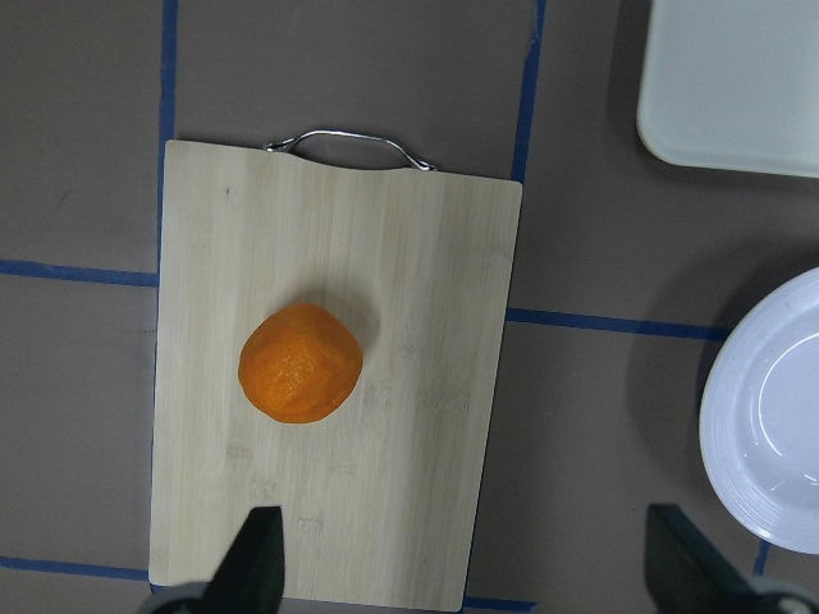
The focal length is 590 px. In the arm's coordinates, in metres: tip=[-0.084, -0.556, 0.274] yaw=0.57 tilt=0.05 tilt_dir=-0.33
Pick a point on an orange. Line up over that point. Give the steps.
Orange: pixel (300, 361)
Going straight down, the gripper lands at: (421, 332)
Gap right in the picture ≈ -0.076 m
Gap up in the picture ≈ -0.002 m
Picture right, in the arm's axes = (cos(yaw), sin(yaw)) = (cos(0.57), sin(0.57)) = (0.842, 0.540)
Picture up, in the arm's axes = (-sin(yaw), cos(yaw)) = (-0.540, 0.842)
Move = gap right × picture right + gap up × picture up = -0.076 × (0.842, 0.540) + (-0.002) × (-0.540, 0.842) = (-0.063, -0.043) m
New position = tip + move = (-0.084, -0.556) + (-0.063, -0.043) = (-0.147, -0.599) m
Distance to move = √((-0.063)² + (-0.043)²) = 0.076 m
Lined up already (within 0.02 m)? 0.076 ≥ 0.02, so no
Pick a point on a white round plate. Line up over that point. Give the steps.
White round plate: pixel (760, 399)
Going straight down, the gripper lands at: (421, 332)
Gap right in the picture ≈ 0.251 m
Gap up in the picture ≈ -0.055 m
Picture right, in the arm's axes = (cos(yaw), sin(yaw)) = (cos(0.57), sin(0.57)) = (0.842, 0.540)
Picture up, in the arm's axes = (-sin(yaw), cos(yaw)) = (-0.540, 0.842)
Move = gap right × picture right + gap up × picture up = 0.251 × (0.842, 0.540) + (-0.055) × (-0.540, 0.842) = (0.241, 0.089) m
New position = tip + move = (-0.084, -0.556) + (0.241, 0.089) = (0.157, -0.467) m
Distance to move = √(0.241² + 0.089²) = 0.257 m
Lined up already (within 0.02 m)? 0.257 ≥ 0.02, so no
